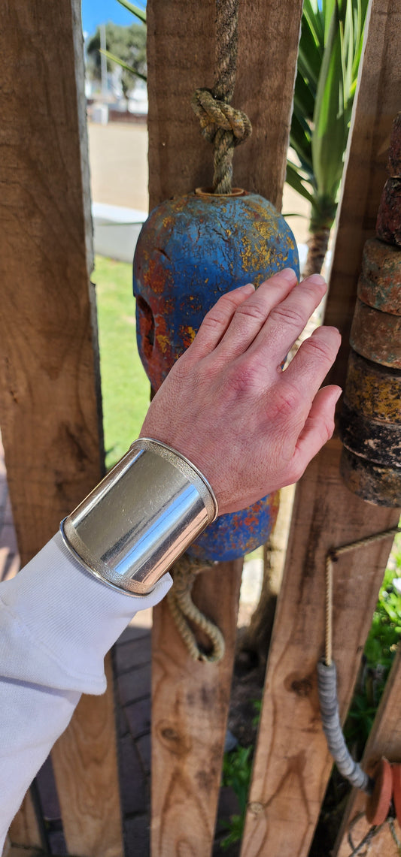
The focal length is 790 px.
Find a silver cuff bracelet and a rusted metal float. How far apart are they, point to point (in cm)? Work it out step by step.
Silver cuff bracelet: at (141, 517), depth ≈ 49.9 cm
Rusted metal float: at (188, 289), depth ≈ 53.9 cm
Difference across the image ≈ 15.5 cm
Depth difference = 53.9 − 49.9 = 4.0 cm
Total distance = √(difference across the image² + depth difference²) = √(15.5² + 4.0²) = 16.0 cm
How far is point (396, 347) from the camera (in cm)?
55.7
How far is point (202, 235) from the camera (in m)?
0.533
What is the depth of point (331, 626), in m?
0.787
